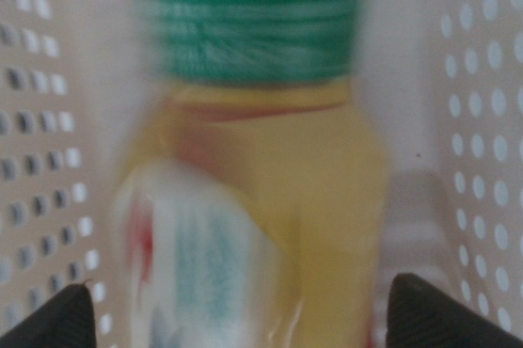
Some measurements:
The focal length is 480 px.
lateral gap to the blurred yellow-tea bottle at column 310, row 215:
right: 3.5 centimeters
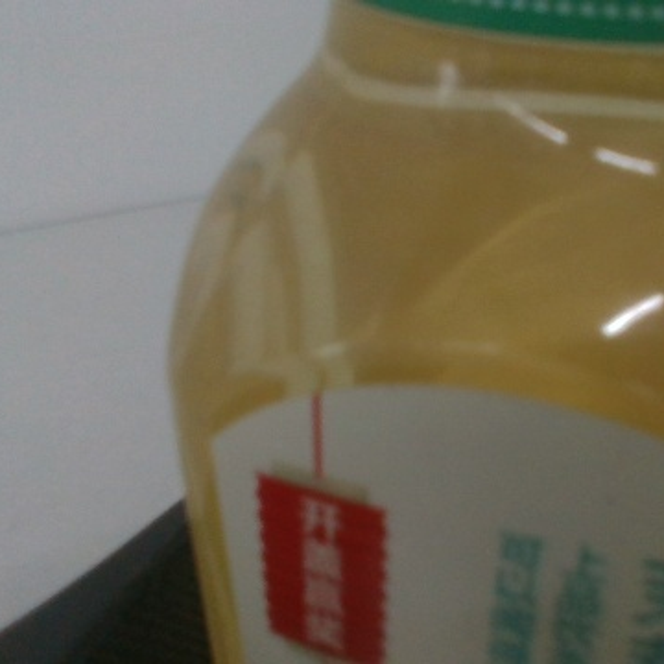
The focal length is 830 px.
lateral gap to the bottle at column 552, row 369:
right: 3.0 centimeters
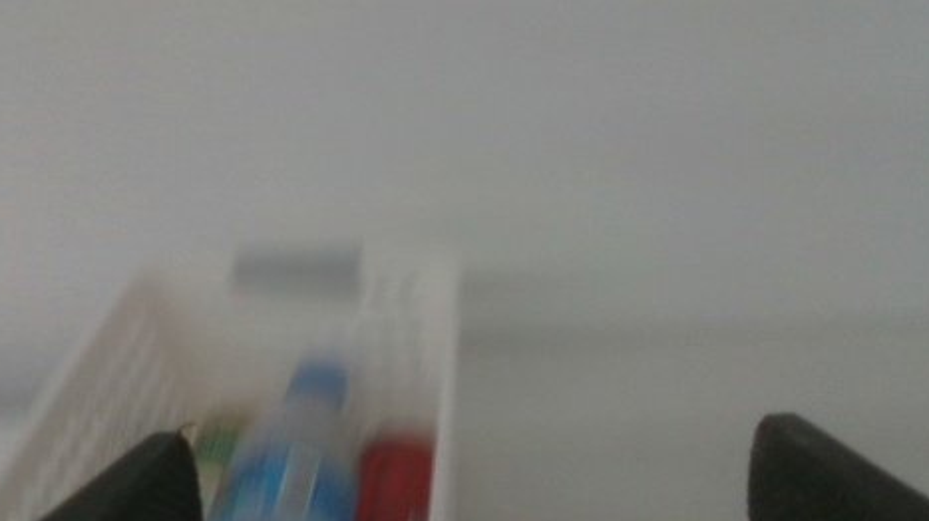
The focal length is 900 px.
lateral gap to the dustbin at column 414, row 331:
left: 2.1 centimeters
